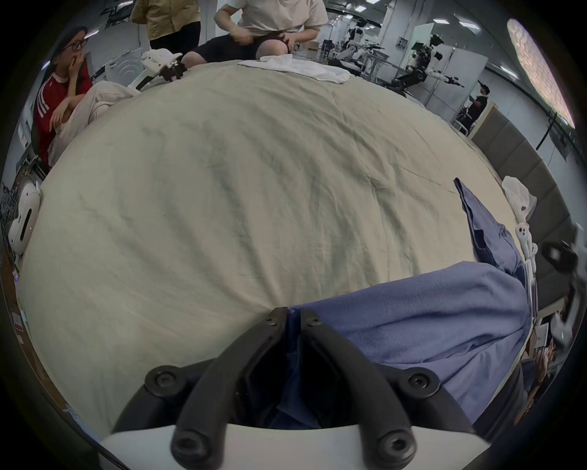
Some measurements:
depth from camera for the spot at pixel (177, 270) Looks like 0.099m.
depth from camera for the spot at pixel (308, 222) Looks like 0.128m.
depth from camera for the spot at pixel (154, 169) Looks like 0.137m.
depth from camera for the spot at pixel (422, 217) Looks like 0.154m.
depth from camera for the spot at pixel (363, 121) Looks like 0.244m.
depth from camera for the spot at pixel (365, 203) Looks like 0.147m.
